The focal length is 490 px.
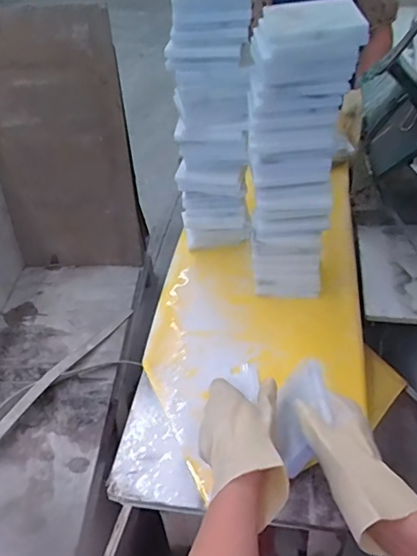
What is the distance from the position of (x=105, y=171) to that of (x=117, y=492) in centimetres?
111.6

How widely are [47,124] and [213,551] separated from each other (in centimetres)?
135.0

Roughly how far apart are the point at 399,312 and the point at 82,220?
1.10 meters

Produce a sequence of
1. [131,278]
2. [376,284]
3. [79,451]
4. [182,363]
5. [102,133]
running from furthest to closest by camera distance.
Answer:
1. [131,278]
2. [102,133]
3. [79,451]
4. [376,284]
5. [182,363]

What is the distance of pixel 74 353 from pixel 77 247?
0.42m

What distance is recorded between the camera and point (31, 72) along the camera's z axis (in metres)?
1.34

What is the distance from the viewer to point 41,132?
1.45 meters

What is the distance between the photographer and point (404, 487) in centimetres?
43.6

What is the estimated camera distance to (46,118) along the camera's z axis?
1423mm

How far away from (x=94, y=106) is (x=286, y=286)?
2.970ft

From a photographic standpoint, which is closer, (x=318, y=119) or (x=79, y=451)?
(x=318, y=119)

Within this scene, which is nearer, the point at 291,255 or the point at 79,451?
the point at 291,255

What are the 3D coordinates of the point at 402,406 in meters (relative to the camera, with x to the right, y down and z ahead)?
(0.357, 0.237, 0.902)

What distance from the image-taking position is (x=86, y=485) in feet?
3.71

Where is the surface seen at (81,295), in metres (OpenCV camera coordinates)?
(-0.411, 0.055, 1.587)

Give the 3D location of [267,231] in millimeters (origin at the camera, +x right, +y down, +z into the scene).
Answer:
(84, -65, 697)

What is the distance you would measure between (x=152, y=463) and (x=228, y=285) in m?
0.33

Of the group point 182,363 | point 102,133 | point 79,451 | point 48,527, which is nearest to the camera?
point 182,363

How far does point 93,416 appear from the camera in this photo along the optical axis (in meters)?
1.27

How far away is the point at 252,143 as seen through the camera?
2.030ft

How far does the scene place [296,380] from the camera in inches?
23.41

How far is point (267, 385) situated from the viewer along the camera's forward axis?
52.7 cm

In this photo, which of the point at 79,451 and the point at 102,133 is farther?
the point at 102,133
